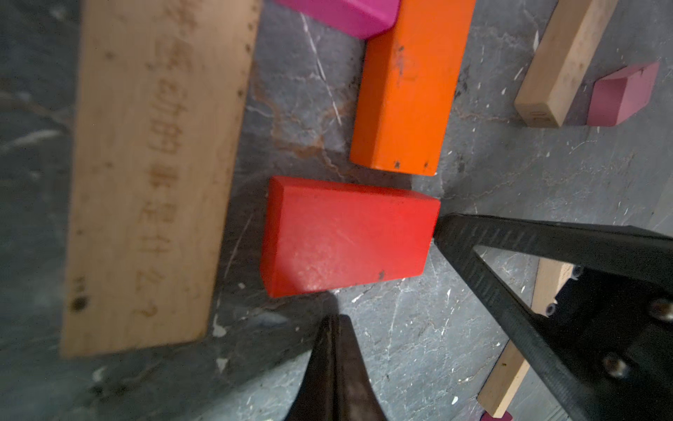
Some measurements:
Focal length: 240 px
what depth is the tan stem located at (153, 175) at About 0.044 m from the camera.
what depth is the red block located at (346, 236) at About 0.069 m from the camera.
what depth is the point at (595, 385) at About 0.078 m from the camera.
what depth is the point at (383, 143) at About 0.068 m from the camera.
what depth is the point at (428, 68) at About 0.069 m from the camera.
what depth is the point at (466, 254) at About 0.105 m from the camera.
